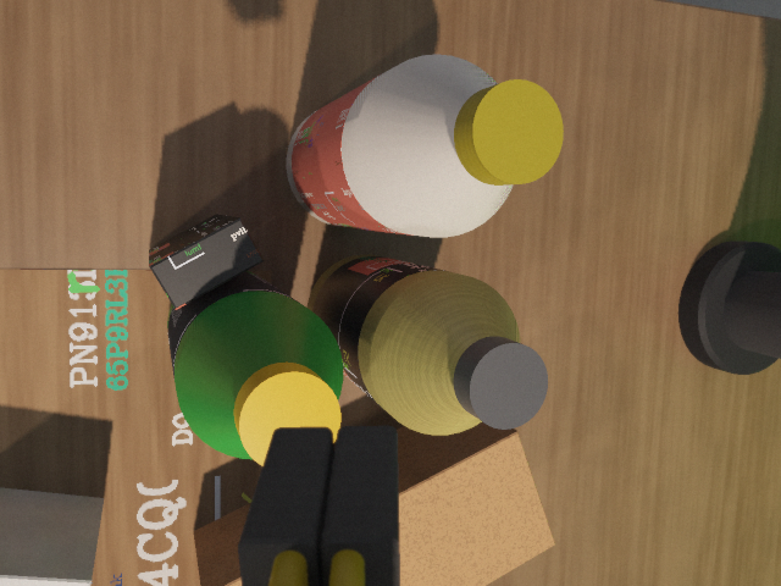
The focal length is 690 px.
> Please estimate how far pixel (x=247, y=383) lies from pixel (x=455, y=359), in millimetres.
78 millimetres.
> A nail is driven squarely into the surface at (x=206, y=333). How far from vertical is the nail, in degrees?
64 deg.
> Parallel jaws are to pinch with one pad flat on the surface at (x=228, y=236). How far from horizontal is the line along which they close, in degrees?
90 deg.
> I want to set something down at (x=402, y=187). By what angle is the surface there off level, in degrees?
62 deg.
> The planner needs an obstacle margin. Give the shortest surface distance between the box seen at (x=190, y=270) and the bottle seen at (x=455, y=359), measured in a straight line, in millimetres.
48 millimetres.
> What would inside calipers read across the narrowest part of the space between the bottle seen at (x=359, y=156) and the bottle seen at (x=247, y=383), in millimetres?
43 millimetres.
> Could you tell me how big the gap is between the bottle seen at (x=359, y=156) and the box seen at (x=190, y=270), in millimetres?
41 millimetres.
